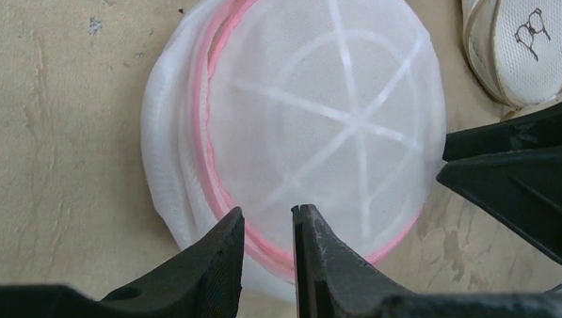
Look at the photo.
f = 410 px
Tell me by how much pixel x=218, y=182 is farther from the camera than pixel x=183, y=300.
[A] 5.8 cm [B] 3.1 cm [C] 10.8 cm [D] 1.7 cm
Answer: [C] 10.8 cm
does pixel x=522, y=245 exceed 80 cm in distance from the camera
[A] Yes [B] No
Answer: [B] No
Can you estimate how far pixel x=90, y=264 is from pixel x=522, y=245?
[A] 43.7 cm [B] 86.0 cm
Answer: [A] 43.7 cm
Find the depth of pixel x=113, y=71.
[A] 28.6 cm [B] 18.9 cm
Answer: [B] 18.9 cm
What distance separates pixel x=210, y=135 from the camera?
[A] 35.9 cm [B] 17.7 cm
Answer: [B] 17.7 cm
